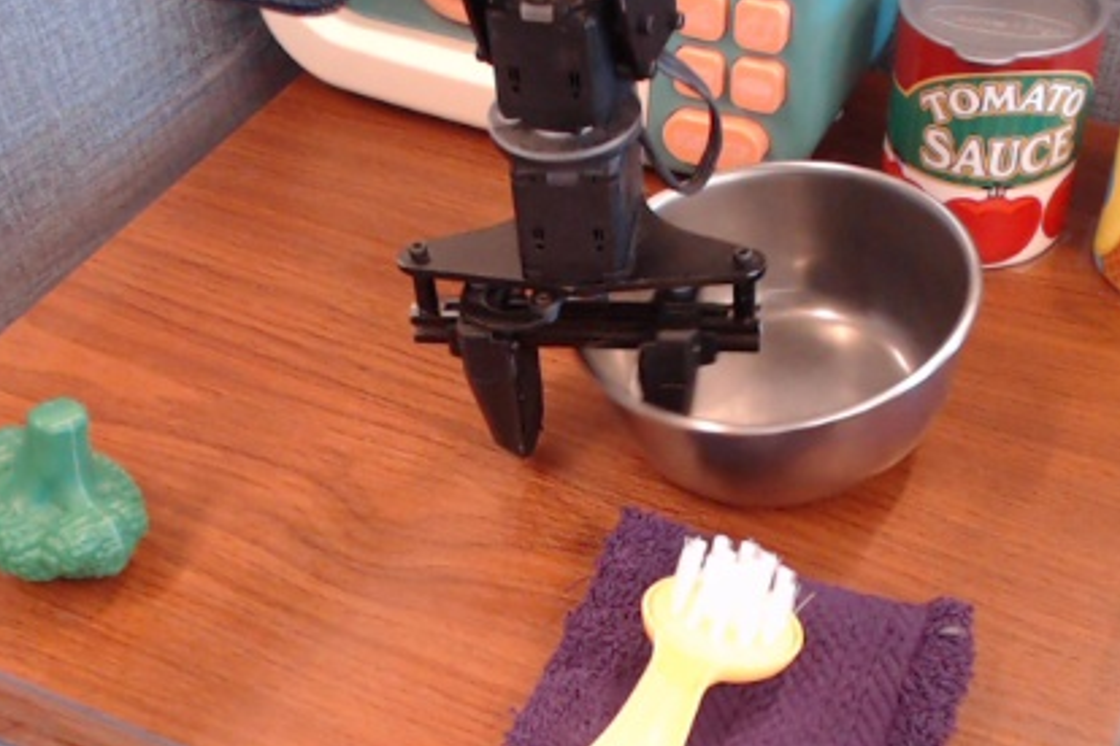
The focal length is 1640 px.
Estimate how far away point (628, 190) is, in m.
0.445
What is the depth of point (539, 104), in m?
0.414
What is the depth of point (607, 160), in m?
0.421
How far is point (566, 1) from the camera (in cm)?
39.6
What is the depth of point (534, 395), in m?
0.503
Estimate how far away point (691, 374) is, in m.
0.461
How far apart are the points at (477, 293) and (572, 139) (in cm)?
6.6
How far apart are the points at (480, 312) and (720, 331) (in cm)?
6.8
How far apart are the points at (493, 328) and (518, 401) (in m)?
0.027
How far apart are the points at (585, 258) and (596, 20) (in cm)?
6.9
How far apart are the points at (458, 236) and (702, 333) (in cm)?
7.5
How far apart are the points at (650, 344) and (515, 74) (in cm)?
8.5
